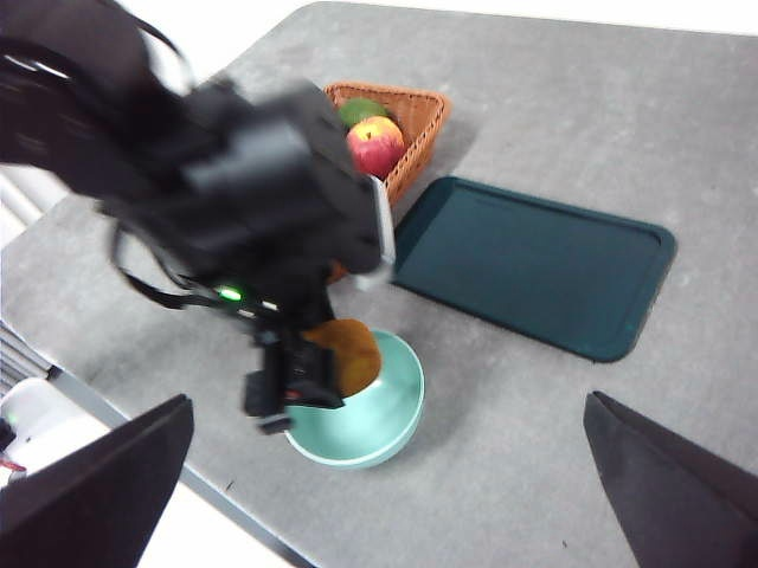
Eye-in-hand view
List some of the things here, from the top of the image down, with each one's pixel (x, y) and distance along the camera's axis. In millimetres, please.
green avocado: [353, 111]; 655 mm
brown wicker basket: [419, 114]; 653 mm
red apple: [376, 143]; 595 mm
dark green tray: [577, 281]; 505 mm
mint green bowl: [373, 424]; 453 mm

